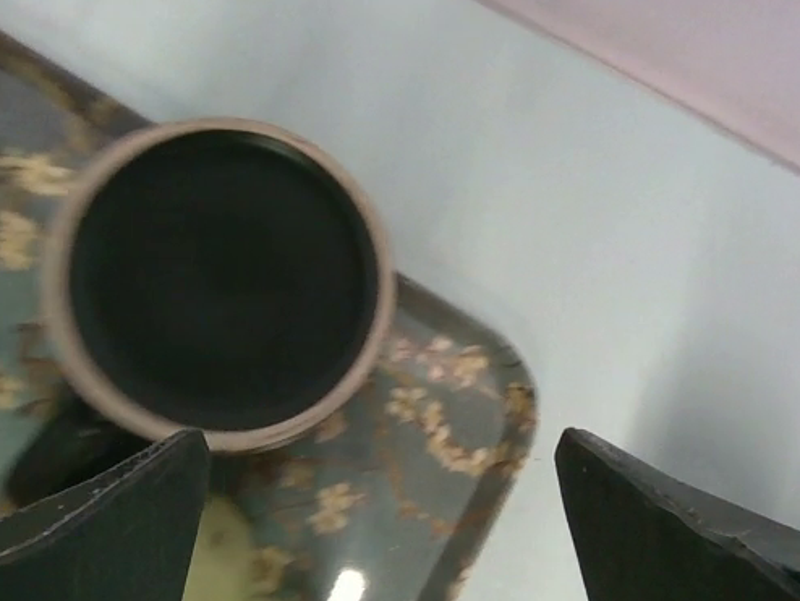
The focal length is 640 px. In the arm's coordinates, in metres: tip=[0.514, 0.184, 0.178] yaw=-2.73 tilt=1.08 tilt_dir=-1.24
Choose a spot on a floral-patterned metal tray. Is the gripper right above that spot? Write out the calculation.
Floral-patterned metal tray: at (373, 512)
Going straight down, the gripper lands at: (336, 467)
Error right in the picture ≈ 0.017 m
Error up in the picture ≈ -0.021 m
Picture right, in the arm's axes = (cos(yaw), sin(yaw)) = (cos(-2.73), sin(-2.73)) = (-0.916, -0.400)
Picture up, in the arm's axes = (-sin(yaw), cos(yaw)) = (0.400, -0.916)
Move = error right × picture right + error up × picture up = 0.017 × (-0.916, -0.400) + (-0.021) × (0.400, -0.916) = (-0.024, 0.012) m
New position = tip + move = (0.514, 0.184) + (-0.024, 0.012) = (0.490, 0.196) m
Length of the move = √((-0.024)² + 0.012²) = 0.027 m
Lined up (within 0.02 m)? 0.027 ≥ 0.02, so no
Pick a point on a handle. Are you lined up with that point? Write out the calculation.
Handle: at (78, 444)
Going straight down, the gripper lands at: (336, 467)
Error right in the picture ≈ -0.089 m
Error up in the picture ≈ 0.004 m
Picture right, in the arm's axes = (cos(yaw), sin(yaw)) = (cos(-2.73), sin(-2.73)) = (-0.916, -0.400)
Picture up, in the arm's axes = (-sin(yaw), cos(yaw)) = (0.400, -0.916)
Move = error right × picture right + error up × picture up = -0.089 × (-0.916, -0.400) + 0.004 × (0.400, -0.916) = (0.083, 0.032) m
New position = tip + move = (0.514, 0.184) + (0.083, 0.032) = (0.597, 0.216) m
Length of the move = √(0.083² + 0.032²) = 0.089 m
Lined up (within 0.02 m)? 0.089 ≥ 0.02, so no
